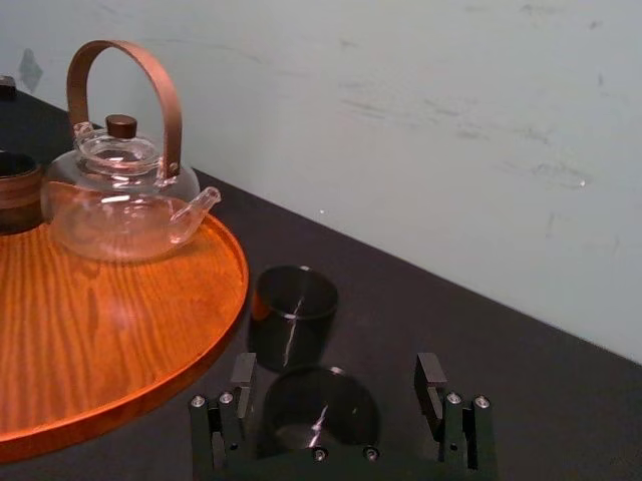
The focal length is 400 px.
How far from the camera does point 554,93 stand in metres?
0.378

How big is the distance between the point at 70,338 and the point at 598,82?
1.627 ft

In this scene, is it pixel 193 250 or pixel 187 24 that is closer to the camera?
pixel 193 250

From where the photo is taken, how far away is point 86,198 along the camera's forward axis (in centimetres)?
34.1

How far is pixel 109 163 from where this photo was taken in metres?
0.344

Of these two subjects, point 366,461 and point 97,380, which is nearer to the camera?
point 366,461

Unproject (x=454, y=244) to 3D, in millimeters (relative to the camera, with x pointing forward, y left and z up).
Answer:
(476, -159, 3)

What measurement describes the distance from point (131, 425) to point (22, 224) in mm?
252

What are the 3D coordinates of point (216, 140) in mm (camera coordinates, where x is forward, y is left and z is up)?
(586, 159, 158)

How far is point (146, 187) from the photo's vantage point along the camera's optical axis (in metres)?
0.353

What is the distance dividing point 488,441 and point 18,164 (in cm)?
46.6

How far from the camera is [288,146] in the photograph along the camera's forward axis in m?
0.532

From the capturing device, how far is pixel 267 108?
526mm

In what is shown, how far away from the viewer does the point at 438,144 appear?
443 mm

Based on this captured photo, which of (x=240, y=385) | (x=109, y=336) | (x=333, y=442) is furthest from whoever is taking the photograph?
(x=109, y=336)

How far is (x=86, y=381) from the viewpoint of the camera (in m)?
0.261

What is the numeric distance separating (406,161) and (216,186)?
27.5 cm

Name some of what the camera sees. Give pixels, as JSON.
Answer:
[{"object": "dark glass", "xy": [319, 409]}]
